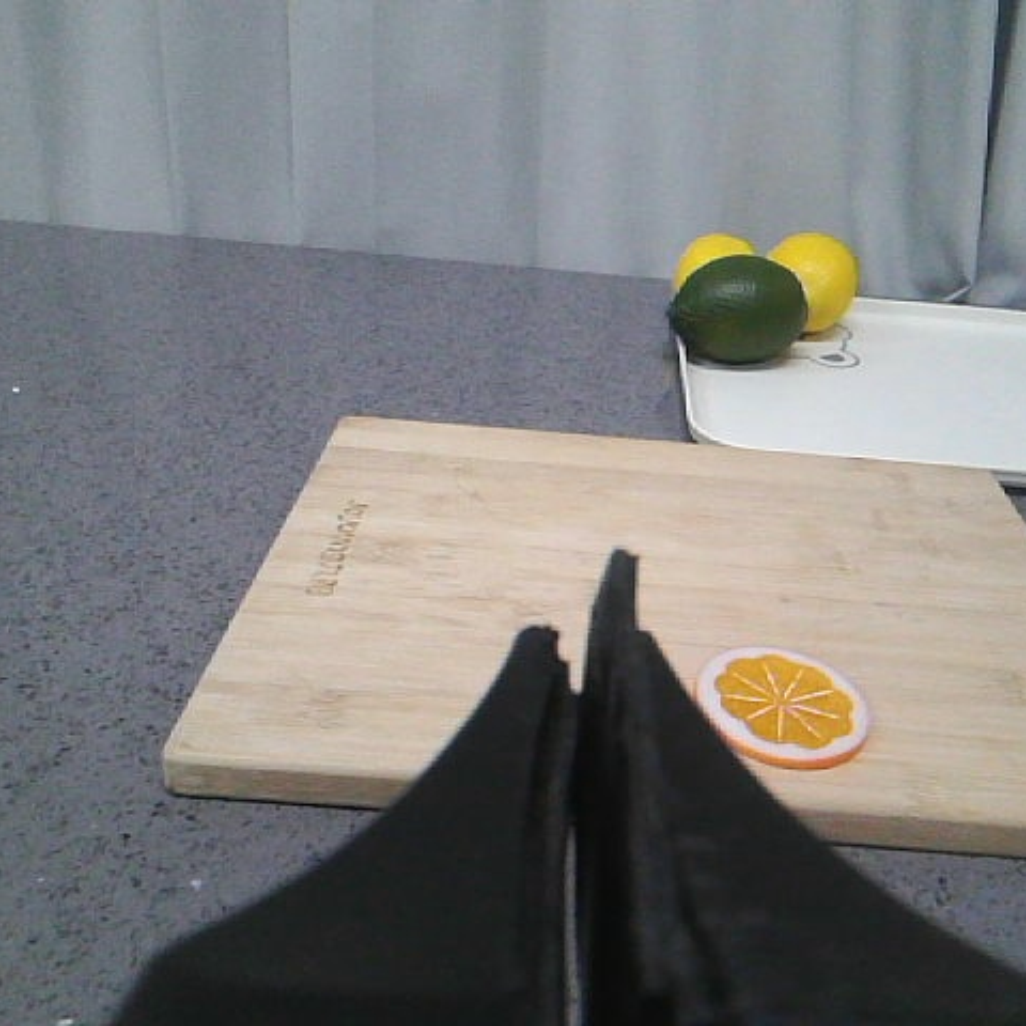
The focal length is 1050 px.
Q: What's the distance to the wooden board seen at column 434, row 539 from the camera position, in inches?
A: 17.1
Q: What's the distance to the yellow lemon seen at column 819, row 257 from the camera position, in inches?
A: 27.8
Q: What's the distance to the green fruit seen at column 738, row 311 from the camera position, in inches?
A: 25.1
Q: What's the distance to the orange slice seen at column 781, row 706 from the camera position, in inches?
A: 13.9
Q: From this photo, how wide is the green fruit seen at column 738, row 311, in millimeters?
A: 85
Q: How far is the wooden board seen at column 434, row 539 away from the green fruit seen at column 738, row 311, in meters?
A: 0.283
